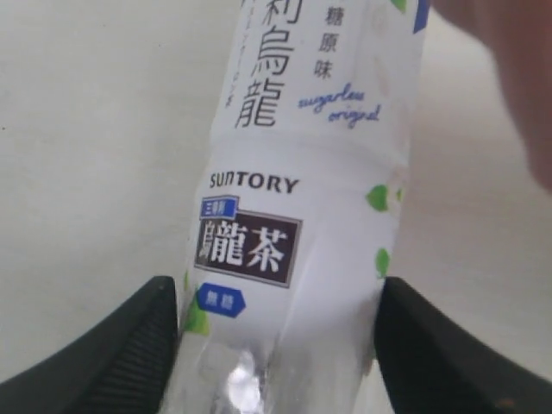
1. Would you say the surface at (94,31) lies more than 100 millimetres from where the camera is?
yes
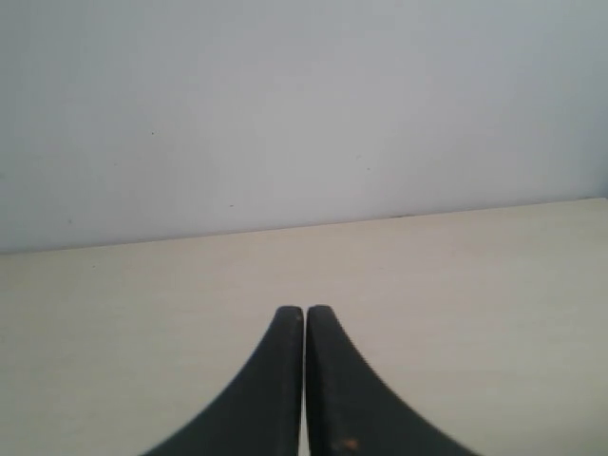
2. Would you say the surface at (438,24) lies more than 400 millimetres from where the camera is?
yes
